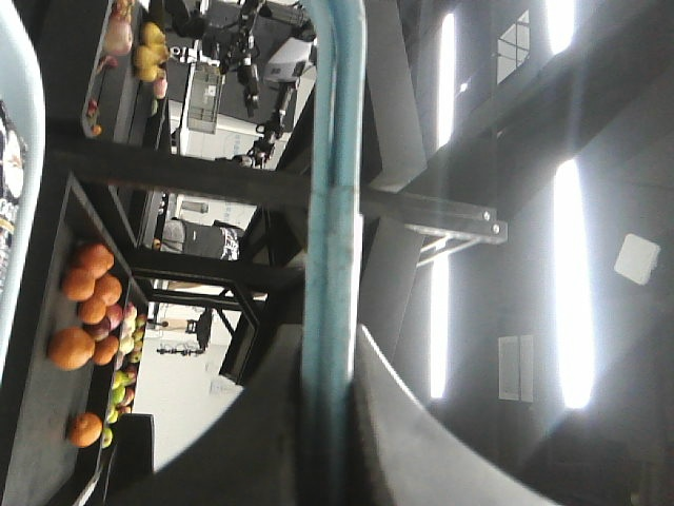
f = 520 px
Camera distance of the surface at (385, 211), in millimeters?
Around 1050 mm
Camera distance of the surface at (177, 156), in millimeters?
Around 951 mm
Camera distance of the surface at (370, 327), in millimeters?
Around 1177 mm
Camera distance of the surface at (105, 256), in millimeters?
Around 1255 mm
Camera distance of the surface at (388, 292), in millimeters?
Around 1041 mm
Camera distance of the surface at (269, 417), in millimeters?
Around 81 mm
